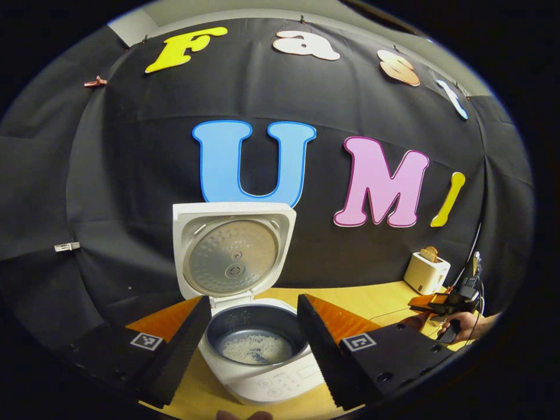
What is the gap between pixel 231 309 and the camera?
355 millimetres

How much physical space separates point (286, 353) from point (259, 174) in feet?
1.744

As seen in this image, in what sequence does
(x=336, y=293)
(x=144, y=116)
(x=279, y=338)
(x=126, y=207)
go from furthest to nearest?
(x=336, y=293)
(x=126, y=207)
(x=144, y=116)
(x=279, y=338)

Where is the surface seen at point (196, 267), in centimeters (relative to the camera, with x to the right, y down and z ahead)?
(-15.0, 12.0, 30.3)

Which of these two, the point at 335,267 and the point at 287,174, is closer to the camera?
the point at 287,174

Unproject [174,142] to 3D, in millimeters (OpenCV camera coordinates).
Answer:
(-301, -231, 453)

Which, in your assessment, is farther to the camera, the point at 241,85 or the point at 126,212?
the point at 126,212

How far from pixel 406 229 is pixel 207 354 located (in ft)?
2.468

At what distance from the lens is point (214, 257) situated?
322 mm

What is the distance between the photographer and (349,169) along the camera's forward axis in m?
0.515

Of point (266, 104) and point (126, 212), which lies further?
point (126, 212)

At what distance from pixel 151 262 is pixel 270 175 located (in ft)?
1.899

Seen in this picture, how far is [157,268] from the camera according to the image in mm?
586

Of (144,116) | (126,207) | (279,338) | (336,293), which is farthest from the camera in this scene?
(336,293)

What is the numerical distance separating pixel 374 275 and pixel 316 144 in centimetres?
62.8

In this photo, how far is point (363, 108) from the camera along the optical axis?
1.504ft

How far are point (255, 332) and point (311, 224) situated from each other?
15.32 inches

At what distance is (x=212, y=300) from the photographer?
0.349 m

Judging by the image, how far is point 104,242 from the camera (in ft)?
1.466

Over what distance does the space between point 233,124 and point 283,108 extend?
0.487 ft

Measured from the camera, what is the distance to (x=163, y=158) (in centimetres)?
46.5

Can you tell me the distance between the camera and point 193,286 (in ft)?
1.013

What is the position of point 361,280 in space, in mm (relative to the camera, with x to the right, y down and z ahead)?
(355, 330, 691)
